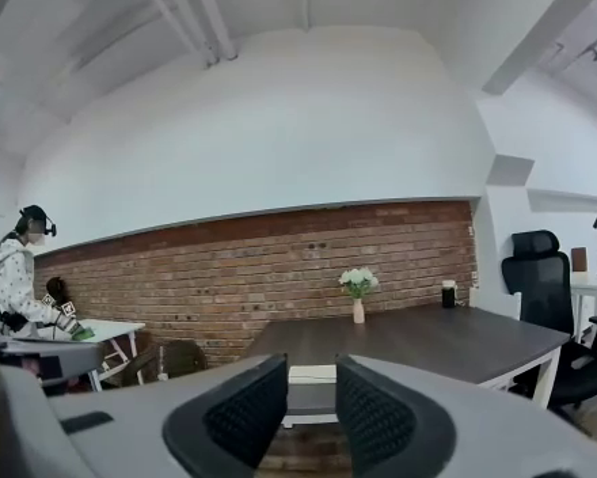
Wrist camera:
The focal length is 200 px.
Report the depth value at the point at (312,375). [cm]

51.7 centimetres

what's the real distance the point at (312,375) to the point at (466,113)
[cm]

175.1 centimetres

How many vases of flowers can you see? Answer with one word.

One

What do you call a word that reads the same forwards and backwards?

A word that reads the same in both directions is called a palindrome.

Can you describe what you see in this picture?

My two black gripper fingers point into a room with a brick and white wall, a dark table, a black office chair, and a person working at the left.

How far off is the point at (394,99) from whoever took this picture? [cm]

117.1 centimetres

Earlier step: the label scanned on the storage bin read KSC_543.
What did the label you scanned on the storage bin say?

KSC_543

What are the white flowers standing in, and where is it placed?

The white flowers are in a pink vase on the dark table.

